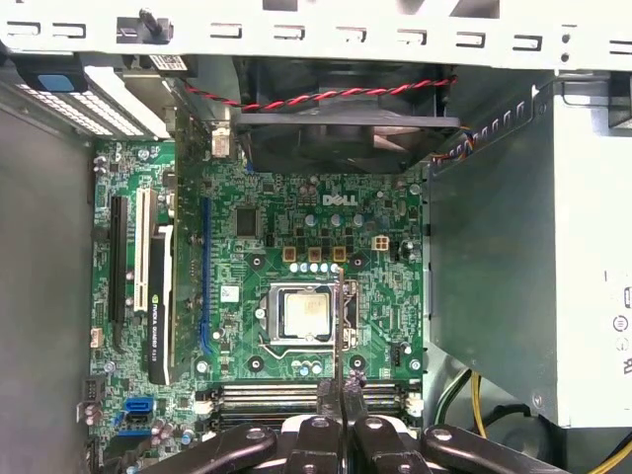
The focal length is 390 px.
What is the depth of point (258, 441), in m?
0.098
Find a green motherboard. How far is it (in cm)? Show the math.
Position in the image: (258, 249)
Opposite edges: (92, 287), (420, 309)
Size in the image = √((420 - 92)² + (309 - 287)²) = 329 px
Actual size ≈ 24.2 cm
Depth = focal length · actual size / size in the image = 390 · 24.2 / 329 = 28.7 cm
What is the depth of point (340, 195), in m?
0.296
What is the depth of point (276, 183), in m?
0.293
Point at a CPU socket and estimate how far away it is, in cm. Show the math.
Position in the image: (301, 308)
Opposite edges: (299, 282), (299, 345)
Size in the image = 345 - 282 = 63 px
Actual size ≈ 4.5 cm
Depth = focal length · actual size / size in the image = 390 · 4.5 / 63 = 27.9 cm
